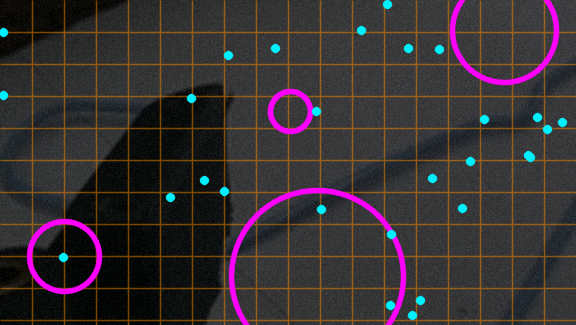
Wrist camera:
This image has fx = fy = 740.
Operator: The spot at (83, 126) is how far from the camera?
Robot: 31 cm
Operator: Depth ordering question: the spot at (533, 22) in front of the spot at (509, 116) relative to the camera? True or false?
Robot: false
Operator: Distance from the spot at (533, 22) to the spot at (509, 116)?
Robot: 7 cm
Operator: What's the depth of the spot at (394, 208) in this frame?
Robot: 27 cm
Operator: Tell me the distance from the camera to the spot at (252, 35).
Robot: 34 cm
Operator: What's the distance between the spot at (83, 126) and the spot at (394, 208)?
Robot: 13 cm
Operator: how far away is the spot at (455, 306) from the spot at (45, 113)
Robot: 18 cm
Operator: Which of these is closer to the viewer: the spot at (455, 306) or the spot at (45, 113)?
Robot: the spot at (455, 306)
